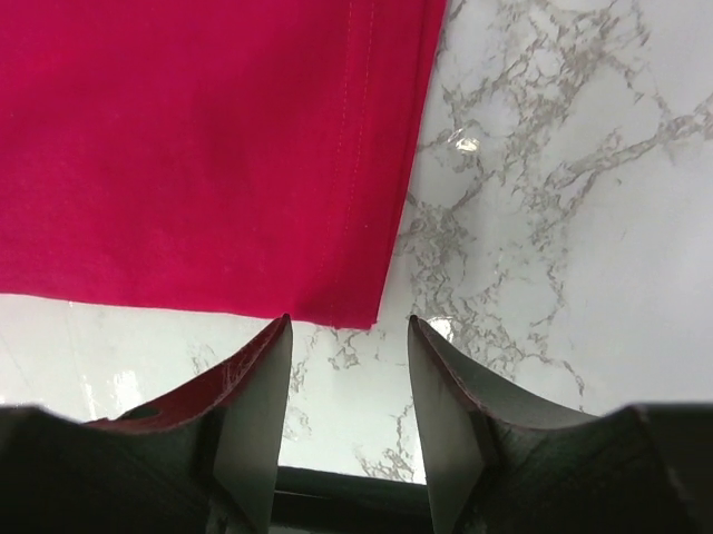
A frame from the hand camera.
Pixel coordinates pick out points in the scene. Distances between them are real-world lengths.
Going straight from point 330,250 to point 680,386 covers 6 inches.
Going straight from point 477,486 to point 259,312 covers 5 inches.
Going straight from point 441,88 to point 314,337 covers 4 inches.
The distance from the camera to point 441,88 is 5 inches.
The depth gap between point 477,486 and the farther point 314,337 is 4 inches.
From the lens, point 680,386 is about 6 inches away.
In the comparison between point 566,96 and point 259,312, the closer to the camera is point 566,96.
